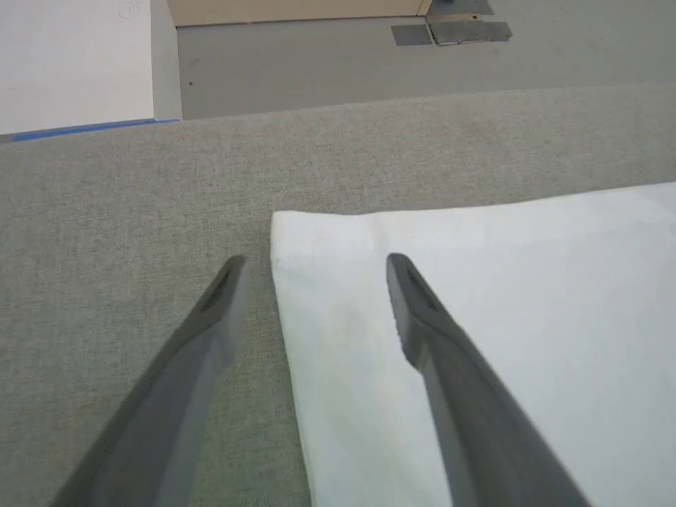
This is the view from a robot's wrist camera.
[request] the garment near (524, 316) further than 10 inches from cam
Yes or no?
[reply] No.
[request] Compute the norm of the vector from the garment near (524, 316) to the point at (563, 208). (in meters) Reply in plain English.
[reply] The point at (563, 208) lies at a distance from the garment near (524, 316) of about 0.064 meters.
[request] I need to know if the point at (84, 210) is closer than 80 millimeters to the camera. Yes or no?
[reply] No.
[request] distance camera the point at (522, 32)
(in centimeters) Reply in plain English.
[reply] From the viewpoint of this photo, the point at (522, 32) is 71.9 centimeters away.
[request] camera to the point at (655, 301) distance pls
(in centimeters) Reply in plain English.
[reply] Measured from the camera, the point at (655, 301) is 17.7 centimeters away.
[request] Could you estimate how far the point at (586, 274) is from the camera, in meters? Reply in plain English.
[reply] The point at (586, 274) lies at roughly 0.174 meters from the camera.
